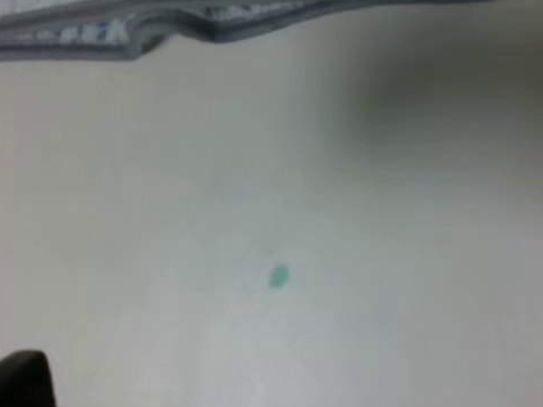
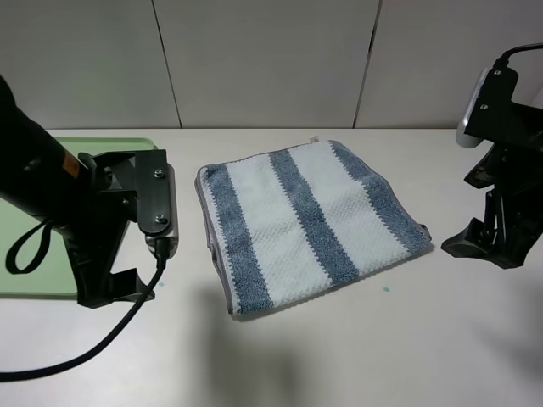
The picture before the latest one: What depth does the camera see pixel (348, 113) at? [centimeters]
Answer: Around 23.0 cm.
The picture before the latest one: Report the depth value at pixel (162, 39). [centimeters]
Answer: Approximately 23.8 cm.
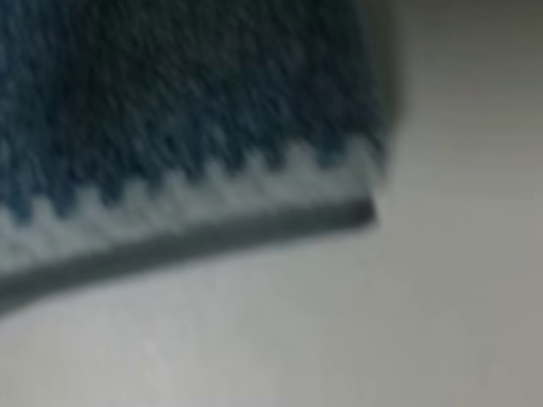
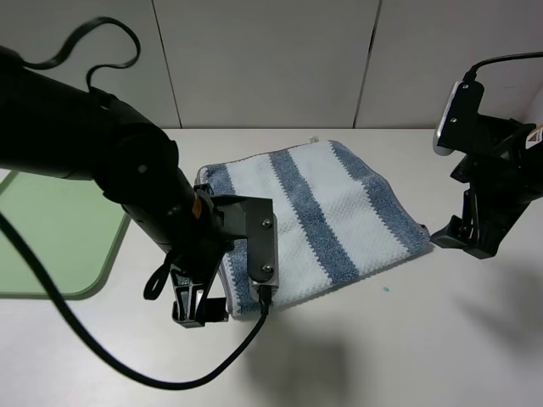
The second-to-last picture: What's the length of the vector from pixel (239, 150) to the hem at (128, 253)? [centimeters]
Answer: Close to 3.1 cm.
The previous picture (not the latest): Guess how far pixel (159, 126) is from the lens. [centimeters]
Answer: Maybe 17.8 cm.
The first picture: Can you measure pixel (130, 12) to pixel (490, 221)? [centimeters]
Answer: Approximately 13.0 cm.
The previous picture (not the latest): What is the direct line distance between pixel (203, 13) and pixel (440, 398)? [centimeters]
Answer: Best guess: 9.0 cm.
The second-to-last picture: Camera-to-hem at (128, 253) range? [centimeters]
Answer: It's 18.5 cm away.
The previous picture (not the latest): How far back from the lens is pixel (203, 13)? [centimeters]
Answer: Maybe 17.3 cm.
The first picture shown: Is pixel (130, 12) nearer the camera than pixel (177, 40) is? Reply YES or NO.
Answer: YES
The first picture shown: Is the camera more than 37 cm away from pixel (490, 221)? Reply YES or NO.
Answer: NO
